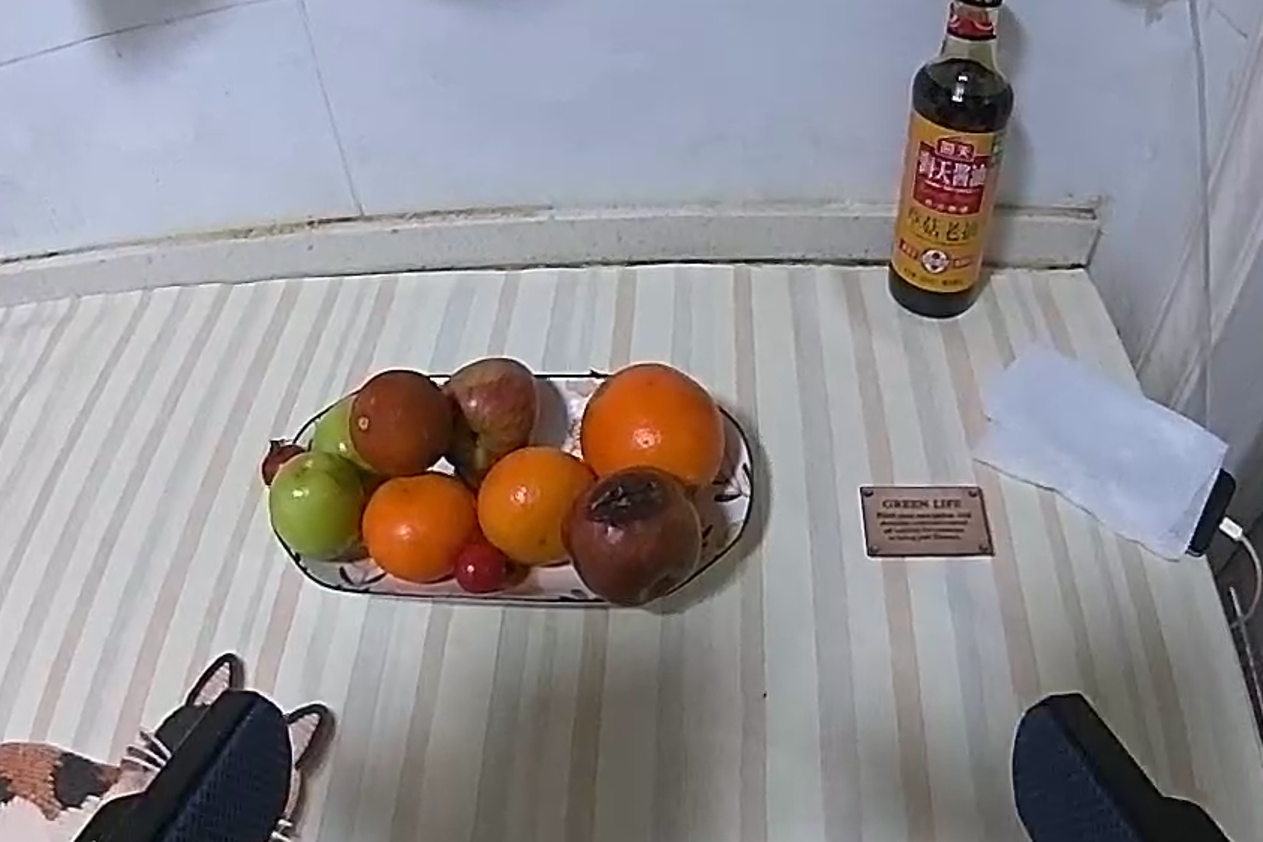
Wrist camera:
### I'm about to grab the brown fruit at (634, 535). How wide is it in millimeters? Number only.
61

### Pick the farther one: the bottle or the brown fruit at (634, 535).
bottle

### How much is the distance from the bottle at (958, 96) to the orange at (525, 495) in millimeters? Number only.
340

### The orange at (525, 495) is how far from the camera in millimeters? Number only.
461

### I'd like to know the distance between the brown fruit at (634, 535) and the striped cloth at (767, 779). (Unit: millimeters) Number only.
136

